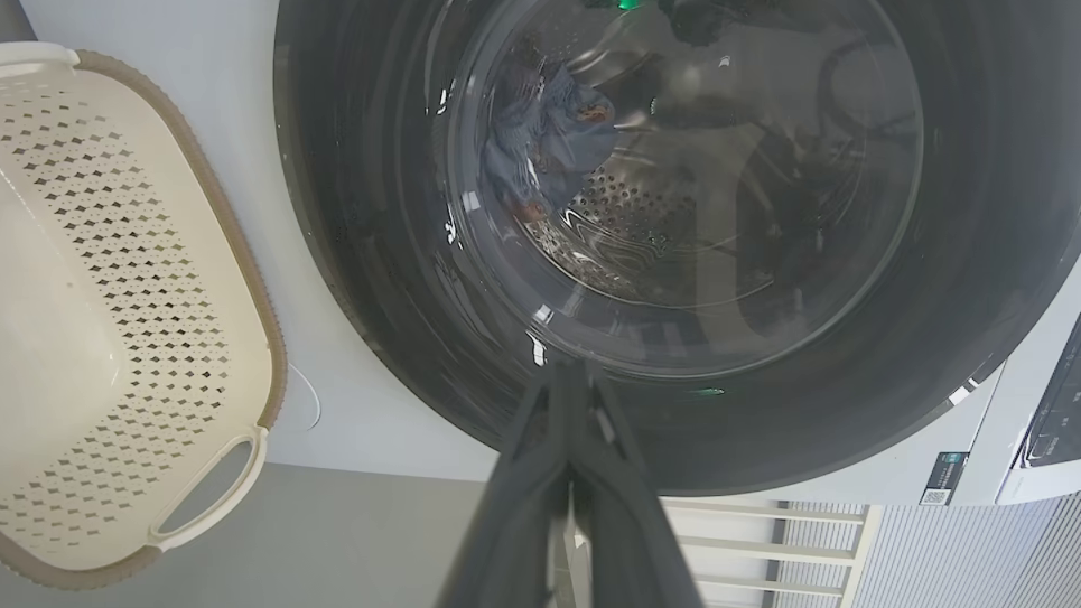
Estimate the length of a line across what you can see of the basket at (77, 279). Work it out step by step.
Real span ≈ 29.6 cm
Edge pixels: (77, 55), (77, 589)
Apparent span = 589 − 55 = 534 px
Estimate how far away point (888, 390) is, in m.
0.345
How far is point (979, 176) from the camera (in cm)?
28.0
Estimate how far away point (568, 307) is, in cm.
41.6
